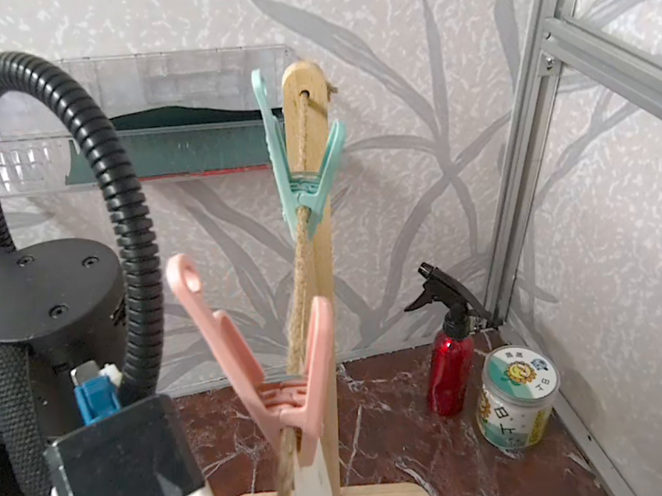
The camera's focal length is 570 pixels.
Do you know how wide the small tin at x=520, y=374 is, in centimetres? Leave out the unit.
8.0
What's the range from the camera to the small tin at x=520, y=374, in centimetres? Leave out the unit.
65.3
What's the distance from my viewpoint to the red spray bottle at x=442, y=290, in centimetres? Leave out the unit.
63.8
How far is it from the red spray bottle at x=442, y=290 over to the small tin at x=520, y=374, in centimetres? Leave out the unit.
13.1
